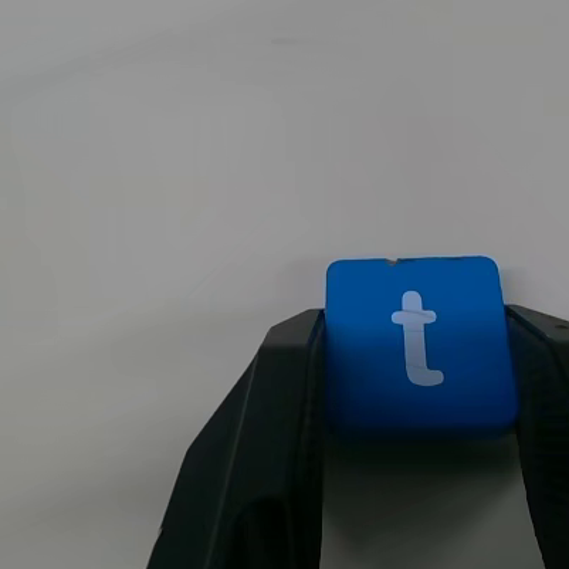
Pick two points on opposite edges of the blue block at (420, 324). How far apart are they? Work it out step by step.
Actual size ~ 2.9 cm
Endpoints: (419, 259), (422, 435)
Apparent size = sqrt((422 - 419)**2 + (435 - 259)**2) = 176 px
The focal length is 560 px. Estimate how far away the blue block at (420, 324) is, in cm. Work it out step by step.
Distance = focal length * actual size / apparent size = 560 * 2.9 / 176 = 9.2 cm
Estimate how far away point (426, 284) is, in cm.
9.5
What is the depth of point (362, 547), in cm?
9.3
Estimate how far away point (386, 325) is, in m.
0.092
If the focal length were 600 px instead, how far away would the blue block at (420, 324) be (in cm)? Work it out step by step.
Distance = focal length * actual size / apparent size = 600 * 2.9 / 176 = 9.9 cm
